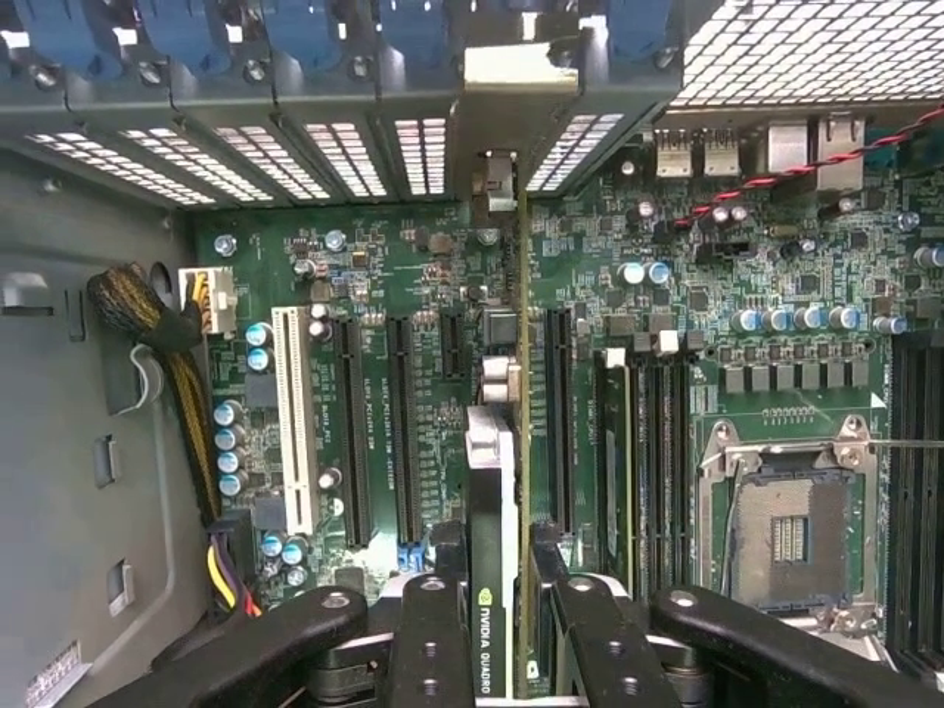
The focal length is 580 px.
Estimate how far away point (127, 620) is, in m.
0.176
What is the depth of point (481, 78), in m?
0.114
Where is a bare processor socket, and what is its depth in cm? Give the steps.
Position in the image: (788, 540)
Endpoints: (698, 514), (876, 514)
Apparent size = 876 - 698 = 178 px
Physical size: about 7.7 cm
Distance from the camera = focal length * physical size / apparent size = 580 * 7.7 / 178 = 25.1 cm
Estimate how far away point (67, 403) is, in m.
0.154
